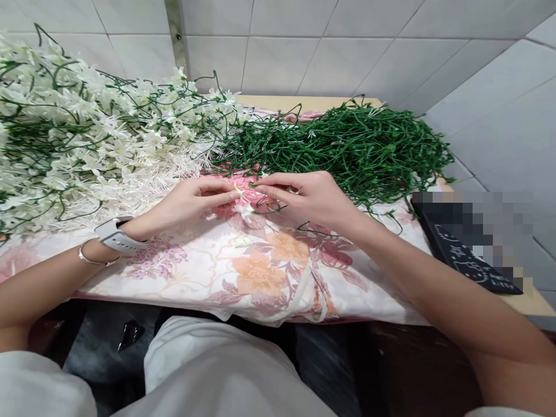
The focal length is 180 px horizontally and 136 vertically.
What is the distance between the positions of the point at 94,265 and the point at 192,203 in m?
0.139

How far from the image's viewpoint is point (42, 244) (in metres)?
0.161

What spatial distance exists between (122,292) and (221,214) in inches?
7.16

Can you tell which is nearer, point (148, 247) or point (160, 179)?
point (148, 247)

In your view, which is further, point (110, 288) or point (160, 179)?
point (160, 179)

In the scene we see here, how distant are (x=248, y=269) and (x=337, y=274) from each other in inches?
4.36

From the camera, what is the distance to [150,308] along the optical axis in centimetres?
44.2

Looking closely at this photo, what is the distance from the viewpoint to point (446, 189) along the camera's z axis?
0.424m

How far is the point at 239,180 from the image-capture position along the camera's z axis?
1.019 feet

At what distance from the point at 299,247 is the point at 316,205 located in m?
0.094

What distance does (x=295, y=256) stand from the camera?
0.258 metres

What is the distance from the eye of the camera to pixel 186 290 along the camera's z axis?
0.195 meters

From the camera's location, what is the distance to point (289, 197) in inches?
8.71

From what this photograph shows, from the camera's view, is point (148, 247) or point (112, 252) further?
point (148, 247)

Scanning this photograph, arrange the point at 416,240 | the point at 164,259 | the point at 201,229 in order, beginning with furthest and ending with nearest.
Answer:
the point at 416,240
the point at 201,229
the point at 164,259

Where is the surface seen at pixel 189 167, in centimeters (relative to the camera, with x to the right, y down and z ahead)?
(-14.4, -9.1, 27.4)

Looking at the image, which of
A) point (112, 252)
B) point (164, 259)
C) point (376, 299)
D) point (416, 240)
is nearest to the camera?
point (112, 252)

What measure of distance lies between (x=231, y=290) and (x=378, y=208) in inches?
10.74

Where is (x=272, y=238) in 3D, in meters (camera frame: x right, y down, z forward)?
(-0.009, 0.055, 0.266)

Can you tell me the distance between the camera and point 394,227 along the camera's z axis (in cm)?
33.8

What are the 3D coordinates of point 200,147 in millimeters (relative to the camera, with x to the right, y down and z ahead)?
(-123, -134, 276)

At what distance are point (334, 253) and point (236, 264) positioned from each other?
0.134 m

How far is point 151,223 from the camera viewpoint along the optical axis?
156mm
